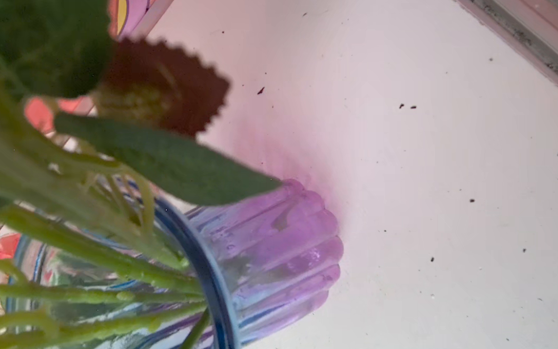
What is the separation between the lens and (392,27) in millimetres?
299

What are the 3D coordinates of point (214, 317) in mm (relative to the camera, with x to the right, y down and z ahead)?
(-21, 42, 108)

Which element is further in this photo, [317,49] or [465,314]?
[317,49]

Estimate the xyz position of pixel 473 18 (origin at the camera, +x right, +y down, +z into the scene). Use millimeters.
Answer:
(129, -101, 286)

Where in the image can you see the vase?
(279, 256)

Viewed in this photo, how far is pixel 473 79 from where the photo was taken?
28.5 cm

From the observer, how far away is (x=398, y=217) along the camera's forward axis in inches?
11.62

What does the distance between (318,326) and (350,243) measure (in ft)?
0.231

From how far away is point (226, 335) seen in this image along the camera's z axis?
0.107m

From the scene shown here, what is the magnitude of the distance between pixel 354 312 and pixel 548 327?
0.373 ft

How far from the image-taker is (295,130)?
0.317 meters

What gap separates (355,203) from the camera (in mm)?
303

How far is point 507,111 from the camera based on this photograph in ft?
0.917

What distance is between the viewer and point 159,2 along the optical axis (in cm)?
37.2

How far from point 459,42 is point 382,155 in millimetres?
88

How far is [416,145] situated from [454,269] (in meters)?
0.086

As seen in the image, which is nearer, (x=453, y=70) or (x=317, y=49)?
(x=453, y=70)

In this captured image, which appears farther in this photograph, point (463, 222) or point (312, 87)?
point (312, 87)
